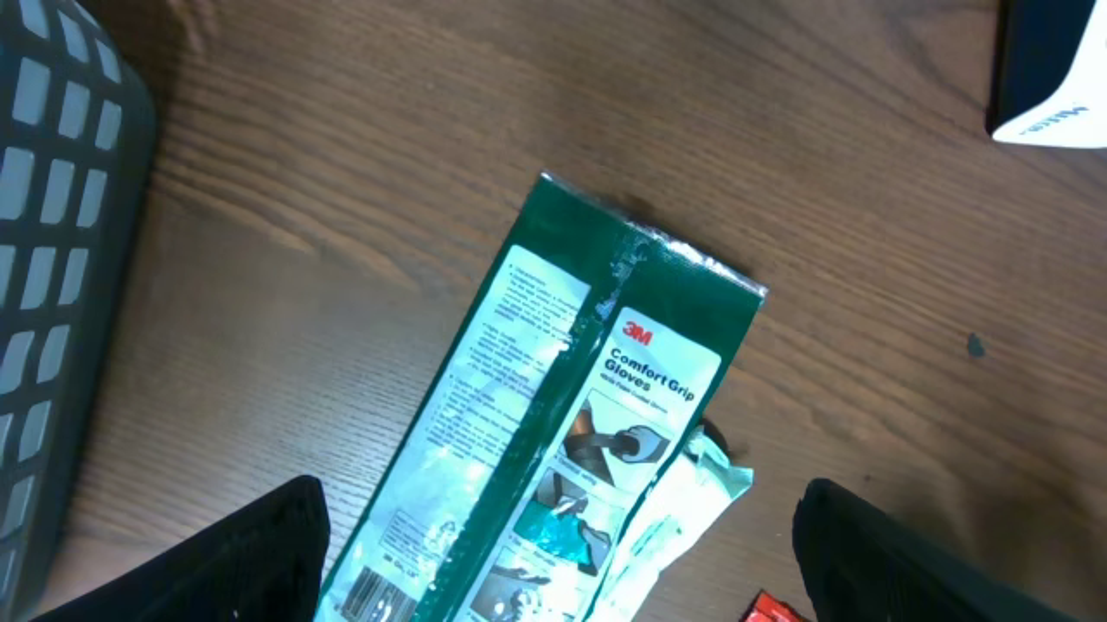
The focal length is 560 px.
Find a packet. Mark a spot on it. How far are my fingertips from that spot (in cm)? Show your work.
Where the fingertips would meet: pixel (551, 510), depth: about 9.5 cm
Packet: pixel (609, 318), depth: about 29.9 cm
Ahead = object depth - fingertip depth = 29.9 - 9.5 = 20.4 cm
Right of the fingertips: about 2.9 cm
Down from the fingertips: about -3.0 cm
Total distance = sqrt(ahead^2 + right^2 + down^2) = sqrt(20.4^2 + 2.9^2 + (-3.0)^2) = 20.8 cm
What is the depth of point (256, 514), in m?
0.08
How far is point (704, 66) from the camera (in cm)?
32.1
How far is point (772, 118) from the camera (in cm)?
32.5
